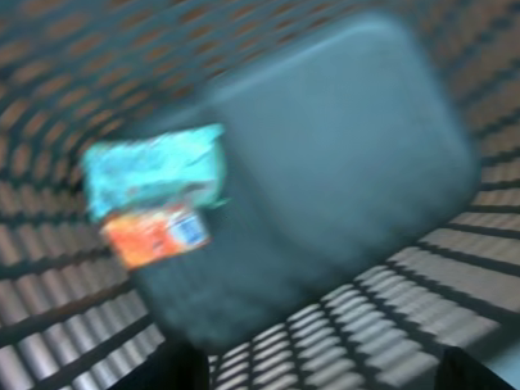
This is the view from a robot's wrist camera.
(1) In order to align with the pale green packet at (161, 171), should the arm translate left or right? Return JSON.
Solution: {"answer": "left"}
(2) Is the orange plastic snack packet at (150, 235) sitting left or right of the fingertips? Return JSON.
Solution: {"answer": "left"}
(3) What is the distance between the camera and the orange plastic snack packet at (150, 235) (mm)? Return JSON.
Solution: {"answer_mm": 352}
(4) How far must the jaws travel forward to reach the level of the pale green packet at (161, 171) (mm)? Return JSON.
Solution: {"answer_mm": 282}
